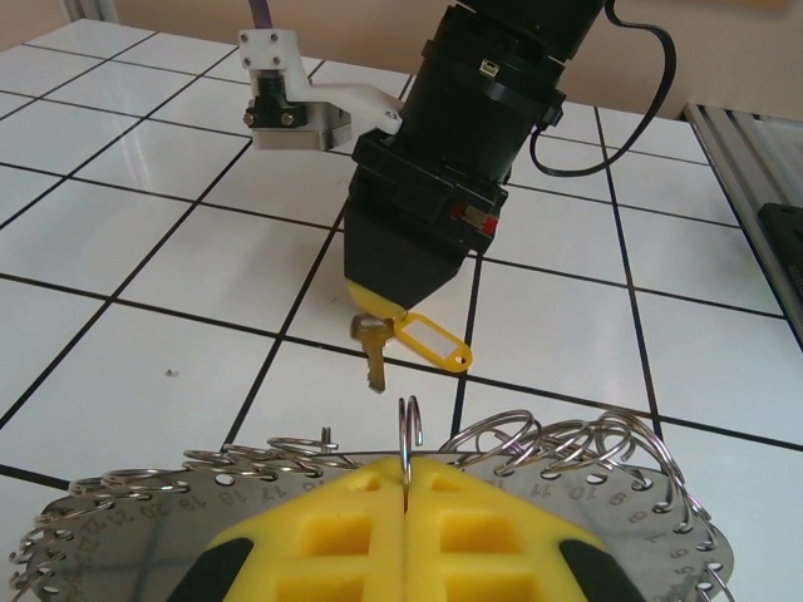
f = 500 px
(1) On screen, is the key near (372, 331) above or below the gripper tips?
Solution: above
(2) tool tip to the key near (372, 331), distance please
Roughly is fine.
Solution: 18 centimetres
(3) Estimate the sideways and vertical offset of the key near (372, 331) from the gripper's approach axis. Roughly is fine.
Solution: 2 centimetres left / 6 centimetres down
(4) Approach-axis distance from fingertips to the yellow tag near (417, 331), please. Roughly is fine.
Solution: 17 centimetres
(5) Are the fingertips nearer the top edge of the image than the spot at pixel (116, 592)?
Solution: yes
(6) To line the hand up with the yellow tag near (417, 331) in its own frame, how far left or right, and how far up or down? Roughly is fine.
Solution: 1 centimetre right, 7 centimetres down
